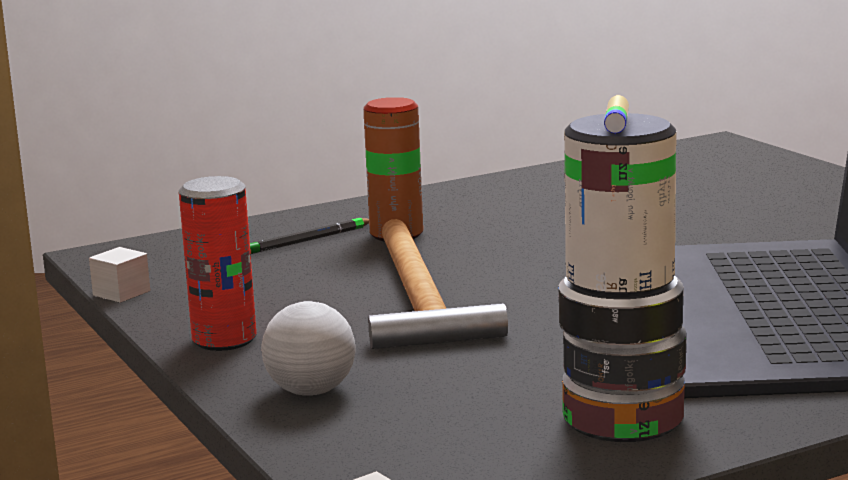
The pencil seen at x=307, y=235 from the can seen at x=393, y=164, distance?
A. 0.8 ft B. 0.6 ft C. 0.4 ft
C
From where the camera stands, is the hammer seen at x=428, y=304 or the pencil seen at x=307, y=235 closer?
A. the hammer B. the pencil
A
Is point x=364, y=199 nearer to the camera than point x=384, y=270, or the other way round?
A. point x=384, y=270 B. point x=364, y=199
A
Now find how far the hammer seen at x=428, y=304 is from the block seen at x=119, y=274.
A. 1.0 ft B. 2.3 ft C. 1.5 ft
A
How far from the camera would you say the block seen at x=119, y=274 is?
A. 2.2 ft B. 18.3 ft C. 9.1 ft D. 4.5 ft
D
